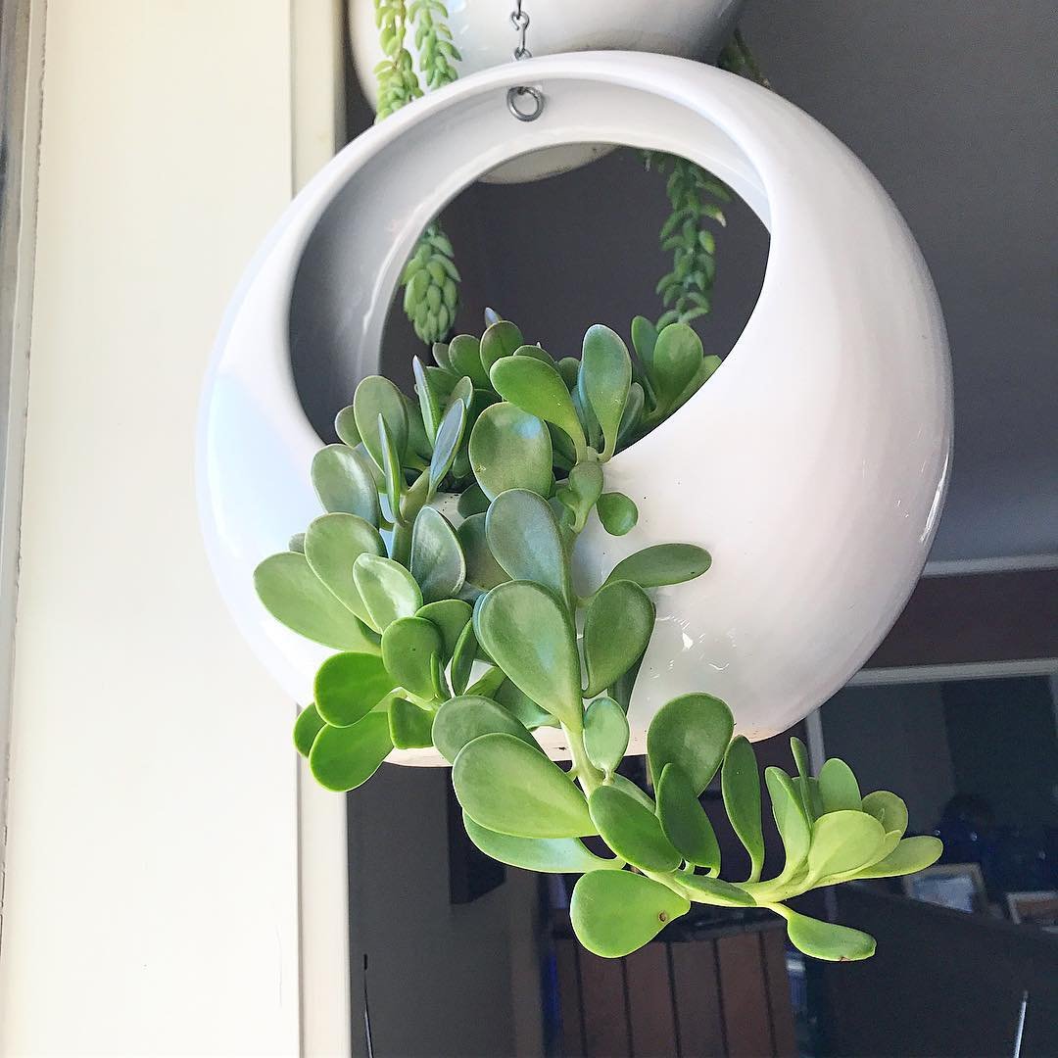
Q: distance camera the white ceramic hanging planter at x=711, y=471
(in mm) Return JSON.
A: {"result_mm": 363}
Q: What distance separates the point at x=933, y=433 from the camera in mm? Return JSON.
A: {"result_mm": 376}
Q: Please report the distance between the lens and the thick green leaf at x=538, y=850. (in mm) Return JSON.
A: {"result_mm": 337}
Q: Camera-to-plant stem at x=582, y=761 range in mm? Return JSON.
A: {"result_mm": 326}
Q: distance camera the jade plant at x=541, y=646
(in mm) Return JSON.
A: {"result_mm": 318}
Q: Depth to the point at x=895, y=552, please. (in mm) Return JSON.
A: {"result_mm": 370}
Q: I'd like the distance from the camera to the point at x=786, y=287. (in mm) Return JSON.
A: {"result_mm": 375}
